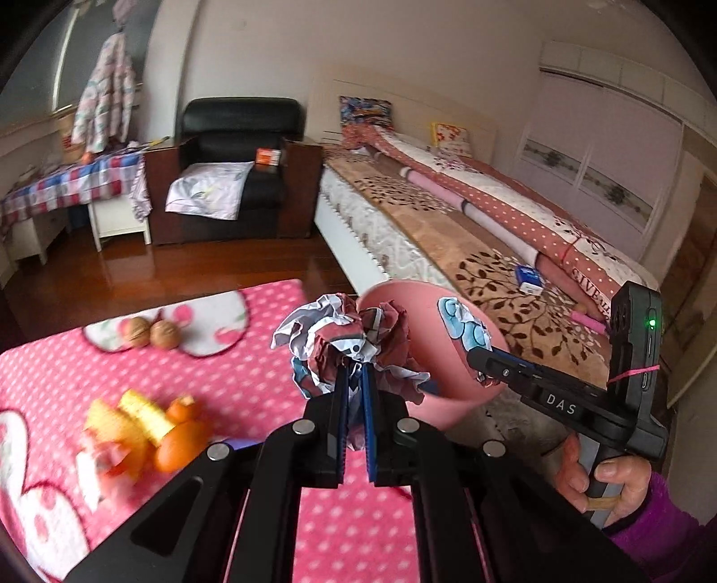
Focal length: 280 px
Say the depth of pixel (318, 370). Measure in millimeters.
117 millimeters
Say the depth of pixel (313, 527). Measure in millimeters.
171 millimeters
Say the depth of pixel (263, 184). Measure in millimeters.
1235 millimeters
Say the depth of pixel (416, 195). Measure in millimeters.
927 millimeters
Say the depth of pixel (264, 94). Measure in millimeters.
1418 millimeters
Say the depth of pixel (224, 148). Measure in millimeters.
1338 millimeters
